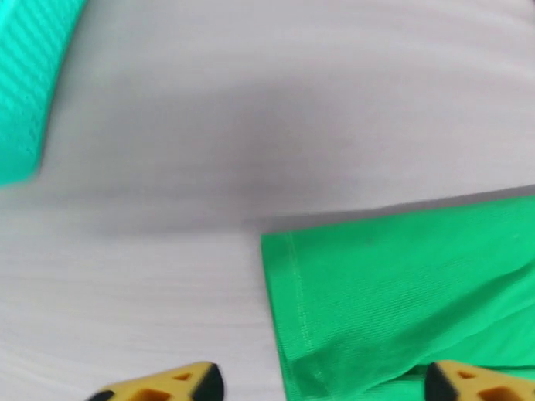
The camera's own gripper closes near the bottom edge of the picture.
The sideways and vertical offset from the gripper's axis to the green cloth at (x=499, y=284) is 13 centimeters right and 4 centimeters down.
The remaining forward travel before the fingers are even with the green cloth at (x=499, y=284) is 10 centimeters.
